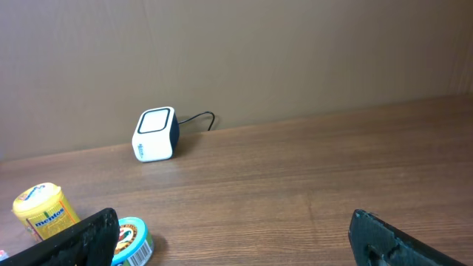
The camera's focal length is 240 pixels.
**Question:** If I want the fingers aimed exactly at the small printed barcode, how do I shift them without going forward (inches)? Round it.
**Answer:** left by 5 inches, then down by 7 inches

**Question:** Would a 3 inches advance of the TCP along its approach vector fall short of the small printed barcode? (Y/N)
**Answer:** Y

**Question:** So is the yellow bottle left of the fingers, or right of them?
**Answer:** left

